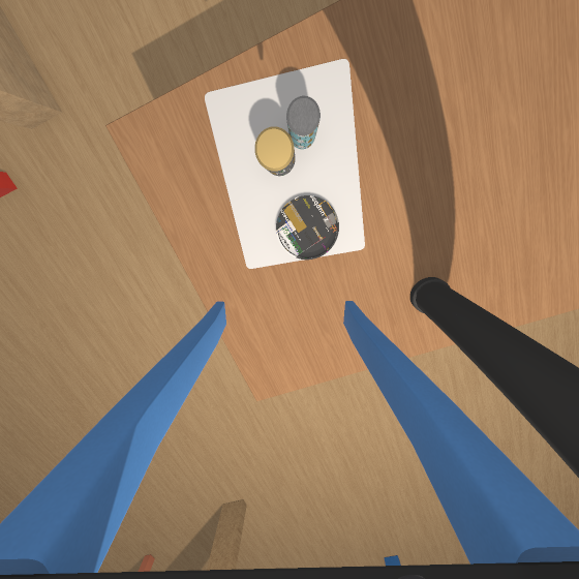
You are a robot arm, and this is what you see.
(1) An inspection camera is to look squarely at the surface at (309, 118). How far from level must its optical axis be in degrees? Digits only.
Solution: 90
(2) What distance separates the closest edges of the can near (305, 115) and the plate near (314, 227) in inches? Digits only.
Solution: 3.5
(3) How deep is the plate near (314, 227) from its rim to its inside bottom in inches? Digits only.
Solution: 0.3
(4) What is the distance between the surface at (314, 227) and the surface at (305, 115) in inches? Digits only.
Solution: 9.0
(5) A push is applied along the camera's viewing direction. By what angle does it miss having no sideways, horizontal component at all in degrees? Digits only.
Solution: 20
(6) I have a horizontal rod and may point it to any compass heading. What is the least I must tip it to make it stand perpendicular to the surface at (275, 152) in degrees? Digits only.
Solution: 90
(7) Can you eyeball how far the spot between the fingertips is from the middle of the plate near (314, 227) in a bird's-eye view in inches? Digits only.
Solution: 1.0
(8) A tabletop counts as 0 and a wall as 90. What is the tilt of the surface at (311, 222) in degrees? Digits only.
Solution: 0
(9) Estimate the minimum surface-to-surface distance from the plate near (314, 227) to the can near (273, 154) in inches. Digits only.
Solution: 2.0
